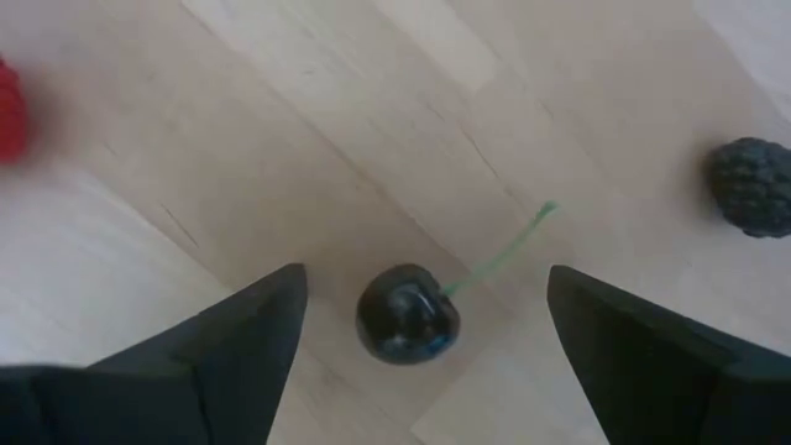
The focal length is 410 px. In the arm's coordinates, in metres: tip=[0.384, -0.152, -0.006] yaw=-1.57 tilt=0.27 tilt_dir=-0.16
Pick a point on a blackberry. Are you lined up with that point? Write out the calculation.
Blackberry: at (753, 186)
Going straight down, the gripper lands at: (437, 292)
Error right in the picture: about 0.084 m
Error up in the picture: about 0.030 m
Picture right, in the arm's axes = (cos(yaw), sin(yaw)) = (cos(-1.57), sin(-1.57)) = (0.001, -1.000)
Picture up, in the arm's axes = (-sin(yaw), cos(yaw)) = (1.000, 0.001)
Move = error right * picture right + error up * picture up = 0.084 * (0.001, -1.000) + 0.030 * (1.000, 0.001) = (0.030, -0.084) m
Goal = tip + move = (0.384, -0.152) + (0.030, -0.084) = (0.414, -0.236) m
Distance to move = sqrt(0.030^2 + (-0.084)^2) = 0.089 m
Lined up (within 0.02 m)? 0.089 >= 0.02, so no
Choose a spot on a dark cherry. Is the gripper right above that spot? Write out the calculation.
Dark cherry: at (408, 314)
Going straight down, the gripper lands at: (437, 292)
Error right in the picture: about -0.008 m
Error up in the picture: about -0.004 m
Picture right, in the arm's axes = (cos(yaw), sin(yaw)) = (cos(-1.57), sin(-1.57)) = (0.001, -1.000)
Picture up, in the arm's axes = (-sin(yaw), cos(yaw)) = (1.000, 0.001)
Move = error right * picture right + error up * picture up = -0.008 * (0.001, -1.000) + (-0.004) * (1.000, 0.001) = (-0.004, 0.008) m
Goal = tip + move = (0.384, -0.152) + (-0.004, 0.008) = (0.380, -0.144) m
Distance to move = sqrt((-0.004)^2 + 0.008^2) = 0.009 m
Lined up (within 0.02 m)? 0.009 < 0.02, so yes
